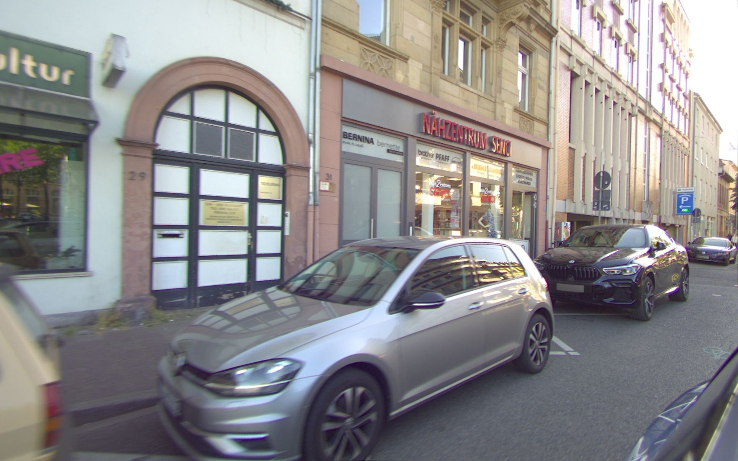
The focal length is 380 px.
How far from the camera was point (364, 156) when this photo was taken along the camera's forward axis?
27.5 ft

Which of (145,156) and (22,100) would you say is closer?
(22,100)

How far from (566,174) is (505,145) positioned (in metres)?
5.26

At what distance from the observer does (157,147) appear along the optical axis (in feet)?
19.1

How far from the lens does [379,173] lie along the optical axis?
882cm

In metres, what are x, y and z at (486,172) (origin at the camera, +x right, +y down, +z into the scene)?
(3.75, -1.59, 11.72)

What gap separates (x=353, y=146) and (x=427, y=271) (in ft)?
13.8

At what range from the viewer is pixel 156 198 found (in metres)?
5.89

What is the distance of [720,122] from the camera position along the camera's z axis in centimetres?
4206

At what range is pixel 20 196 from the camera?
8.84m

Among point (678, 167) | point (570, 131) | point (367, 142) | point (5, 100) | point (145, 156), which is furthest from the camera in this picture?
point (678, 167)

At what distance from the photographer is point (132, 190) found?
17.9 ft

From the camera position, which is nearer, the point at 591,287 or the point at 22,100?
the point at 22,100

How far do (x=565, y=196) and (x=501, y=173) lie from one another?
4.94m

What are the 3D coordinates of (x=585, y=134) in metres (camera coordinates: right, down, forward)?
(9.63, -3.84, 16.59)

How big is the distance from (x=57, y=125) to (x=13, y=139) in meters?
2.65

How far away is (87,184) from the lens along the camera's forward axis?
5.15 metres

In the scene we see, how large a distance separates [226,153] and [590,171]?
1690 cm

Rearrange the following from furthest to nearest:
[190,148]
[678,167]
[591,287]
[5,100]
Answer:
1. [678,167]
2. [591,287]
3. [190,148]
4. [5,100]

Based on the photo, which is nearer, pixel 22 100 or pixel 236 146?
pixel 22 100

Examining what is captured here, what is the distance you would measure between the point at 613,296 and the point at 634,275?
1.49 ft

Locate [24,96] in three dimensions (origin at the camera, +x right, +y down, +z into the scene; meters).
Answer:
(-3.66, -1.34, 4.11)

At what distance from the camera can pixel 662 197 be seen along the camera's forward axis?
1065 inches
